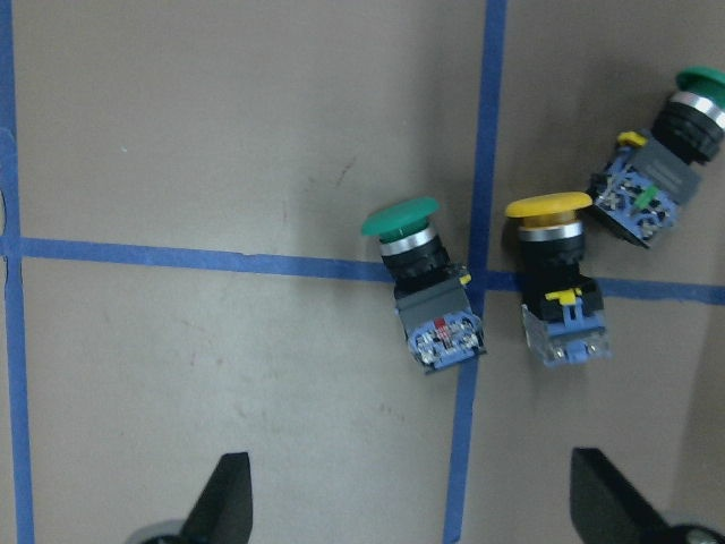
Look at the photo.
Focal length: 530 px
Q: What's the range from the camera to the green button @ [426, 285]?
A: 24.5 cm
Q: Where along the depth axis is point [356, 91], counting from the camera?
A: 25.8 cm
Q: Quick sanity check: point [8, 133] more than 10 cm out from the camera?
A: yes
